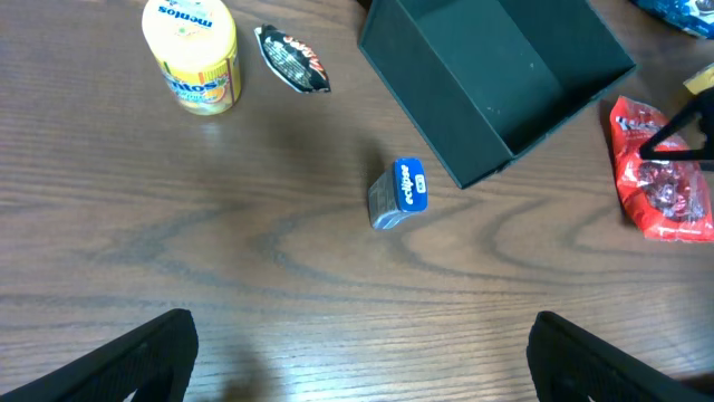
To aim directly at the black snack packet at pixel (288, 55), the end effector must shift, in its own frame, up.
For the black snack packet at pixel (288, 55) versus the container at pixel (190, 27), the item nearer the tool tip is the container.
